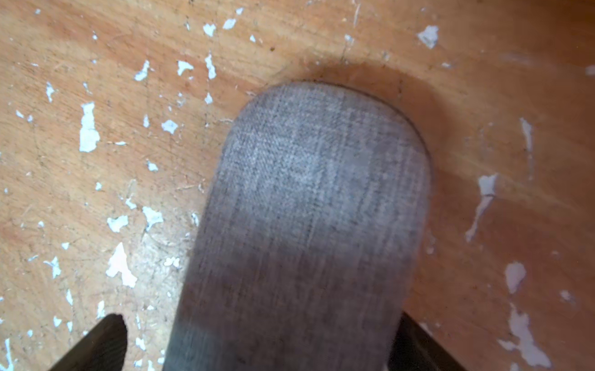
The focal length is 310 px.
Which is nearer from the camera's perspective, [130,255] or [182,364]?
[182,364]

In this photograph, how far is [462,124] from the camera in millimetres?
112

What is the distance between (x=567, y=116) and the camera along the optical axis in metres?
0.110

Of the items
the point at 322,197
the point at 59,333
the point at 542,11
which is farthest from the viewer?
the point at 59,333

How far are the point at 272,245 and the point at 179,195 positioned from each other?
5.6cm

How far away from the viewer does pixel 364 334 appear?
0.278 feet

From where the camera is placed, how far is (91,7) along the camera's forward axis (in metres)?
0.115

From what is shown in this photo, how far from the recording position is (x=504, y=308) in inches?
4.60

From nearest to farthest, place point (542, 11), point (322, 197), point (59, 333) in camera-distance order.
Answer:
point (322, 197)
point (542, 11)
point (59, 333)

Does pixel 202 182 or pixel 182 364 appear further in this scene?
pixel 202 182

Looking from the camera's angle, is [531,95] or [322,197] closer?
[322,197]

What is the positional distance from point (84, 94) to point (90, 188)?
3.8 cm

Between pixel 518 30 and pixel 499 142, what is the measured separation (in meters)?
0.035

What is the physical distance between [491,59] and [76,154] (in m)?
0.164

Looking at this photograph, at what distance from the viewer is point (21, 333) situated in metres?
0.130

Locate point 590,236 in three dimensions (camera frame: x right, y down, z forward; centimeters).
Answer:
(9.2, 1.4, 11.3)

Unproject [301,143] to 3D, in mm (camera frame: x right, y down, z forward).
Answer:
(0, -11, 81)

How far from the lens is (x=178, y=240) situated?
0.121 metres

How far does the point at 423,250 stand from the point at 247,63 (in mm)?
90

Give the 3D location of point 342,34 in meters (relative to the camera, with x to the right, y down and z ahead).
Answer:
(0.016, -0.052, 0.111)

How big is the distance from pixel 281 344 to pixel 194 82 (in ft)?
0.300

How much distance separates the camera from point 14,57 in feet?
0.391

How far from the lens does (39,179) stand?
12.3 cm
